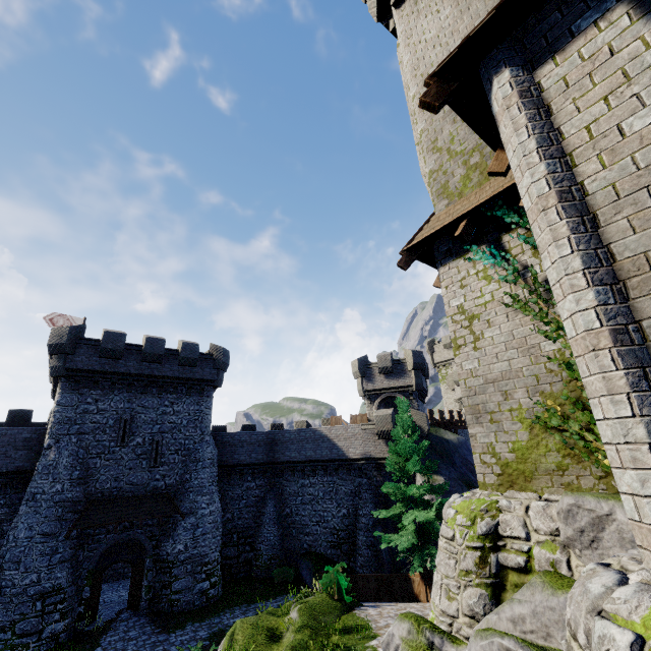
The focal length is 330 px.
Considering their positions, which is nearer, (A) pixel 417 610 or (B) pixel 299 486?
(A) pixel 417 610

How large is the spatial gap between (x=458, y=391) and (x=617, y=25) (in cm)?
4225

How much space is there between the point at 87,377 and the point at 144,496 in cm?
869

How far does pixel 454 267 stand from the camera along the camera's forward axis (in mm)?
7770

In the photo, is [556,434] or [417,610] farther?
[417,610]

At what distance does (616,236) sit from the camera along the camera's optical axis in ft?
9.82

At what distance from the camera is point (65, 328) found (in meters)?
21.0

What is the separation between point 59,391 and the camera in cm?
2059

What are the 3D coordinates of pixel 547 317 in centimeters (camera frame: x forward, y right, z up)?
(596, 407, 14)

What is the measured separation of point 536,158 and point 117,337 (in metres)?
25.4

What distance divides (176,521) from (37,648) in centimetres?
769

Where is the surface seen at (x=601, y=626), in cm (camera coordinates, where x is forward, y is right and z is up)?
(220, 186, -203)

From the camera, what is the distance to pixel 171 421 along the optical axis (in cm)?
2384

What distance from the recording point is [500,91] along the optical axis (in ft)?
13.1

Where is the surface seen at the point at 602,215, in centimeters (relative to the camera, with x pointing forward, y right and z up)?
(311, 265, 105)

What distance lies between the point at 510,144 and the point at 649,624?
4425mm

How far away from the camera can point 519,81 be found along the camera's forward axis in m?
3.88

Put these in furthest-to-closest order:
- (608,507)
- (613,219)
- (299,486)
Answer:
(299,486) → (608,507) → (613,219)

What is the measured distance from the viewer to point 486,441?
21.2 feet

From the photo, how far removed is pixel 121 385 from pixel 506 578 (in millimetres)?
24415

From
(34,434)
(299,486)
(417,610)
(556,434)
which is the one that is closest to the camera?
(556,434)

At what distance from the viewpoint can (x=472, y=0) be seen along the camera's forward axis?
882 centimetres

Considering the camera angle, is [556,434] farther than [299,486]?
No
